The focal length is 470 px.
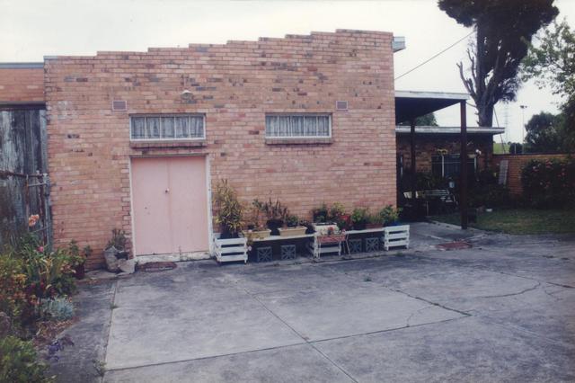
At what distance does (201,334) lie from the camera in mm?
5355

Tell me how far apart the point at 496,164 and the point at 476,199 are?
2.52 metres

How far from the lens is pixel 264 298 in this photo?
6875mm

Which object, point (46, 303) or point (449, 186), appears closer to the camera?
point (46, 303)

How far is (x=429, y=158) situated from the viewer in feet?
56.9

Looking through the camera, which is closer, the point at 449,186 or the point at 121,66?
the point at 121,66

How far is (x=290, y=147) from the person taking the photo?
1003 centimetres

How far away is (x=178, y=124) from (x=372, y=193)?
449 centimetres

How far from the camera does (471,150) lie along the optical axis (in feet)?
60.0

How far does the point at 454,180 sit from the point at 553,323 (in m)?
12.7

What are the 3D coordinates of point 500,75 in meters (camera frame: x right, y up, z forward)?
(12.55, 6.85, 27.75)

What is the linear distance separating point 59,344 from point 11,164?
18.0 ft

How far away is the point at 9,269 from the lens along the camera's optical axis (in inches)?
215

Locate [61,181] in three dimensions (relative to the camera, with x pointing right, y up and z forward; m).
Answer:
(-4.24, 0.19, 8.84)

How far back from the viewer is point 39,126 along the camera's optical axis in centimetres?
887

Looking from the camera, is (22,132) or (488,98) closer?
(22,132)

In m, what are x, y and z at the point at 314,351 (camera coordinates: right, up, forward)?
(0.27, -1.61, 4.76)

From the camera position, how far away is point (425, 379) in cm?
404

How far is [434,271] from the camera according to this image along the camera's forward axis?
326 inches

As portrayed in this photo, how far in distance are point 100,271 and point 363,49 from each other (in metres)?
7.12

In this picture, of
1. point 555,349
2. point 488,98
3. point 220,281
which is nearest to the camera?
point 555,349

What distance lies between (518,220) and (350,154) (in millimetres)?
6779

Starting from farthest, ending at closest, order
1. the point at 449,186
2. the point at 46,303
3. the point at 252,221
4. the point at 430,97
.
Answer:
the point at 449,186, the point at 430,97, the point at 252,221, the point at 46,303
